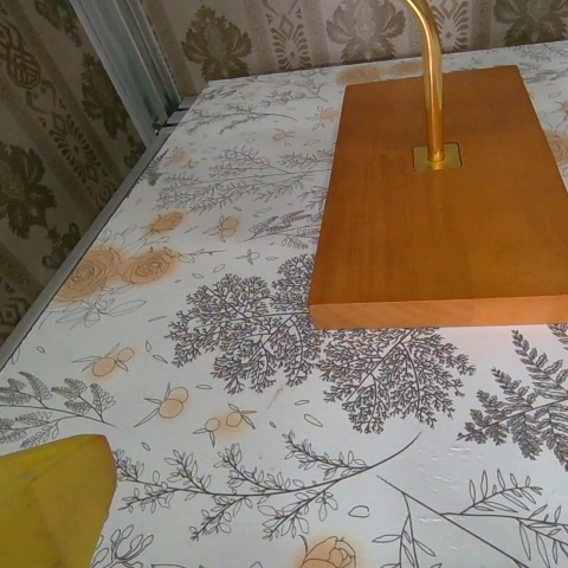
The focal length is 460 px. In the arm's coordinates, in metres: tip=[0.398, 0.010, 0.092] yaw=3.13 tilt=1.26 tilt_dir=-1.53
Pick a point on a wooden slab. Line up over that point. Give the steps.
Wooden slab: pixel (447, 201)
Going straight down, the gripper lands at: (379, 560)
Gap right in the picture: about 0.048 m
Gap up in the picture: about 0.152 m
Picture right, in the arm's axes = (cos(yaw), sin(yaw)) = (cos(3.13), sin(3.13)) = (-1.000, 0.012)
Picture up, in the arm's axes = (-sin(yaw), cos(yaw)) = (-0.012, -1.000)
Move = gap right * picture right + gap up * picture up = 0.048 * (-1.000, 0.012) + 0.152 * (-0.012, -1.000) = (-0.050, -0.151) m
New position = tip + move = (0.398, 0.010) + (-0.050, -0.151) = (0.348, -0.141) m
Distance to move = sqrt((-0.050)^2 + (-0.151)^2) = 0.159 m
Lined up before the move (within 0.02 m)? 0.159 >= 0.02, so no
